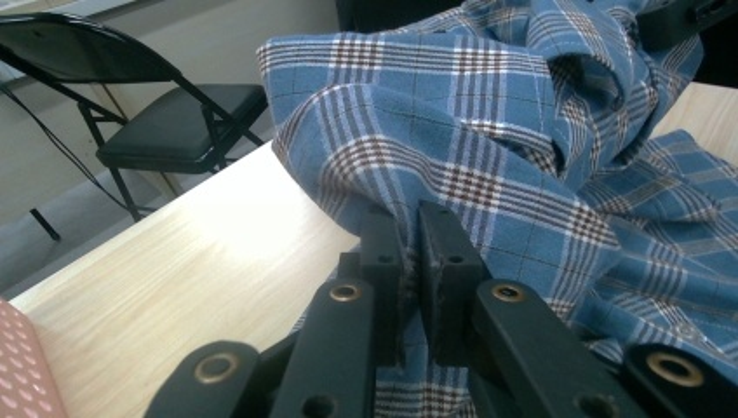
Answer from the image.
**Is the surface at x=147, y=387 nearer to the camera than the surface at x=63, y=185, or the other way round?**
The surface at x=147, y=387.

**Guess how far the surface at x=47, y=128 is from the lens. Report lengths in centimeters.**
Close to 114.0 centimeters.

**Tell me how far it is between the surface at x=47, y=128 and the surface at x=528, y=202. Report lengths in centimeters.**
Around 146.8 centimeters.

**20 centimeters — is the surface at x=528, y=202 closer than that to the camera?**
yes

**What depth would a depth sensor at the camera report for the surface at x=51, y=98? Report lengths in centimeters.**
Looks like 111.5 centimeters.

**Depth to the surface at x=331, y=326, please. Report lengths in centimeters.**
Around 6.3 centimeters.

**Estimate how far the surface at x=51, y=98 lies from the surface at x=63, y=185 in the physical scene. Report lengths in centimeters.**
~29.5 centimeters

